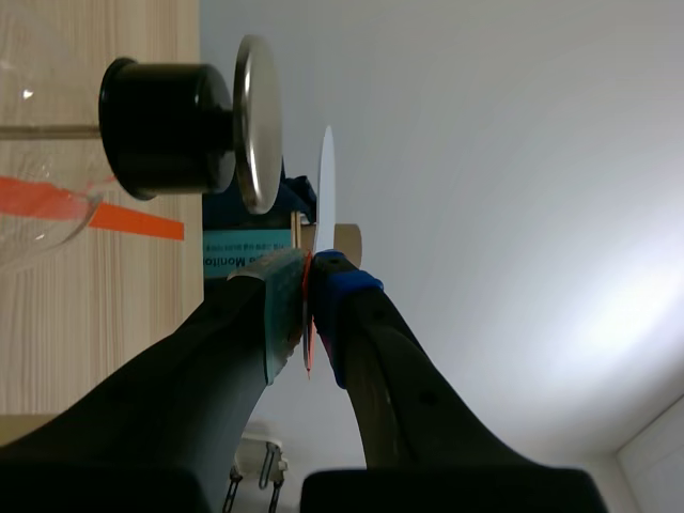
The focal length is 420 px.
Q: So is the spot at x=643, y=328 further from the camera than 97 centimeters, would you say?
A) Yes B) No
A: A
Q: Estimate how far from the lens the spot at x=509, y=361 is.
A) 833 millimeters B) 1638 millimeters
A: B
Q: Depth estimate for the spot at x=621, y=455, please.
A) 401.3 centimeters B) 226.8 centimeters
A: B
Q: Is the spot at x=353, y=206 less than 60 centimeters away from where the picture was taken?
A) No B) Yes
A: A
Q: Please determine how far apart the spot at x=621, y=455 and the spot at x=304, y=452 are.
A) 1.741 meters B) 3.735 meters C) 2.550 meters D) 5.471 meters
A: A
